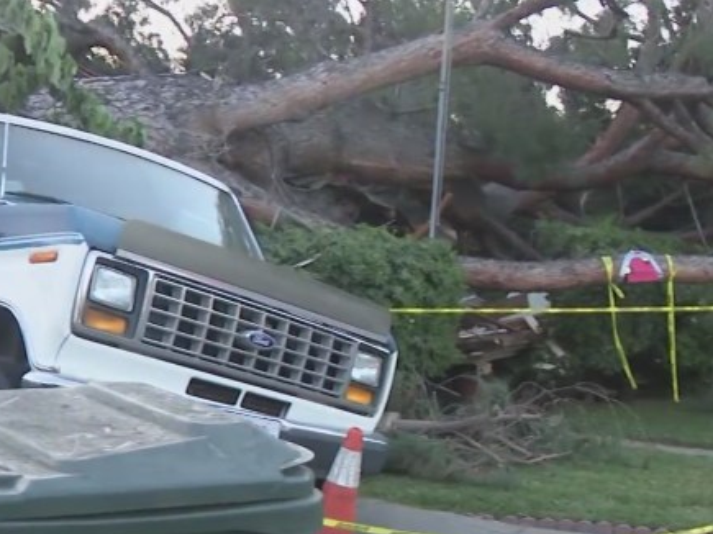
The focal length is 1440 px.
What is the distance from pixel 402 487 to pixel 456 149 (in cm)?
653

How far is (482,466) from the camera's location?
9.64 metres

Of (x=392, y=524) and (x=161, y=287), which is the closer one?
(x=161, y=287)

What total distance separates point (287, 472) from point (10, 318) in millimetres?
3365

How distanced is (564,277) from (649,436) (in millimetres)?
1669

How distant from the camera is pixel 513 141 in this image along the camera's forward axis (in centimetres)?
1487

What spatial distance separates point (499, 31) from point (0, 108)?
184 inches

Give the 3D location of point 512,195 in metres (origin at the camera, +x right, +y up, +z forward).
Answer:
(1.80, 0.82, 16.50)

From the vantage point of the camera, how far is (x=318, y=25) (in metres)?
18.4

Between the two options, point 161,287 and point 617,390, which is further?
point 617,390

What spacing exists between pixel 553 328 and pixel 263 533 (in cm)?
1102

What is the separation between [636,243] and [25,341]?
941 centimetres

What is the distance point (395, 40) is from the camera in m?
17.8

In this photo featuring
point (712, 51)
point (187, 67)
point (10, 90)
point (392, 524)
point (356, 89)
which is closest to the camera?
point (392, 524)

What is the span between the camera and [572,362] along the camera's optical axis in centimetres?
1464

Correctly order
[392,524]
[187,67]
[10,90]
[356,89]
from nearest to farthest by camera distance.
[392,524], [10,90], [356,89], [187,67]

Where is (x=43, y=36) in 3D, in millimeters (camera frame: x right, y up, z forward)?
(-2091, 1547, 9810)

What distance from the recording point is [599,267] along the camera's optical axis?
13.0m

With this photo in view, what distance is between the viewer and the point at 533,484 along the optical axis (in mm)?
9515

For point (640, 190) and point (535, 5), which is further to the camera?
point (640, 190)

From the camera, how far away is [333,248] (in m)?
10.4

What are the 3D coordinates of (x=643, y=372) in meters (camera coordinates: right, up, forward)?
(3.28, -1.22, 16.28)

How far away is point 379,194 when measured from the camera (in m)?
15.1
